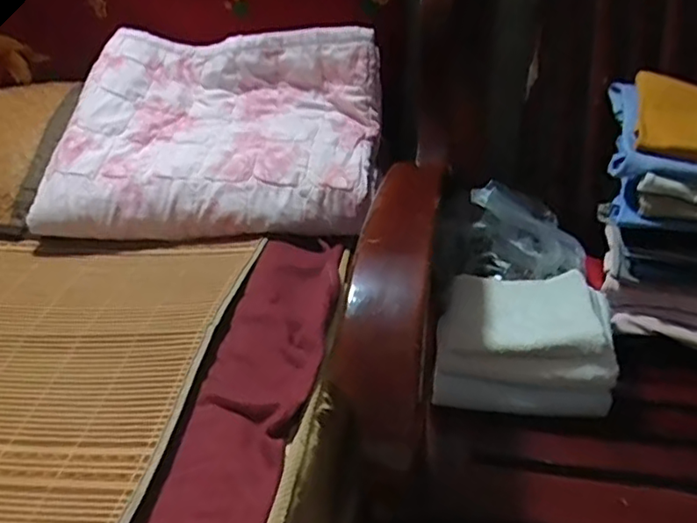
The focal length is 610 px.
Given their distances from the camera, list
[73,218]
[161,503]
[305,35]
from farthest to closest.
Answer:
1. [305,35]
2. [73,218]
3. [161,503]

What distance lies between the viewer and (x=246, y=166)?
79.4cm

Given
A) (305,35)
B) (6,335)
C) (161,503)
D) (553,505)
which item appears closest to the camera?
(161,503)

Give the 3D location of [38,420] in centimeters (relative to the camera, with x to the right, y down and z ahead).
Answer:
(-29.3, 15.0, 58.0)

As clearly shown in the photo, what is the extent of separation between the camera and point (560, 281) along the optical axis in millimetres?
746

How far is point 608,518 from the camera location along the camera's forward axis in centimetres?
60.6

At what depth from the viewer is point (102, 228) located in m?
0.801

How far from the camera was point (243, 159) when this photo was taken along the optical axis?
801mm

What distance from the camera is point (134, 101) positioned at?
89.9 cm

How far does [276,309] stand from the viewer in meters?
0.673

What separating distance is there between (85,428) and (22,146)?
0.542 meters

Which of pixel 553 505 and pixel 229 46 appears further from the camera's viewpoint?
pixel 229 46

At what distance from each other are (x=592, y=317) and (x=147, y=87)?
69.2cm

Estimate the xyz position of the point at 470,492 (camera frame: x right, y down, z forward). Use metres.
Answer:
(0.122, 0.231, 0.615)

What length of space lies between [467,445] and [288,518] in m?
0.230

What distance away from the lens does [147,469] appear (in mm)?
500

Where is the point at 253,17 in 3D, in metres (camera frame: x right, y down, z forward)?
(-0.147, -0.376, 0.948)

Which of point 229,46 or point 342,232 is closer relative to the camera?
point 342,232

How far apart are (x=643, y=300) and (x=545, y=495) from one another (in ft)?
0.985

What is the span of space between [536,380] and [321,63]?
532 mm

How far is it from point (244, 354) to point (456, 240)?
1.313 feet

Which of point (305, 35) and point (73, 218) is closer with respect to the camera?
point (73, 218)

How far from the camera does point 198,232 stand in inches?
31.22
